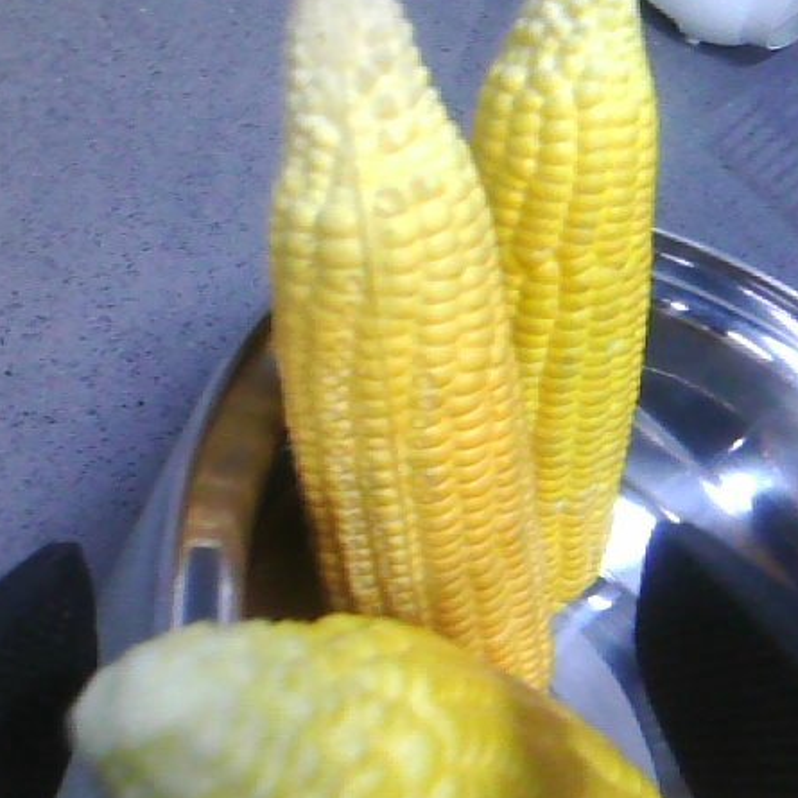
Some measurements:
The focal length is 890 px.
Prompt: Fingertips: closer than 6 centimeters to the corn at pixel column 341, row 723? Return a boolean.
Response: True

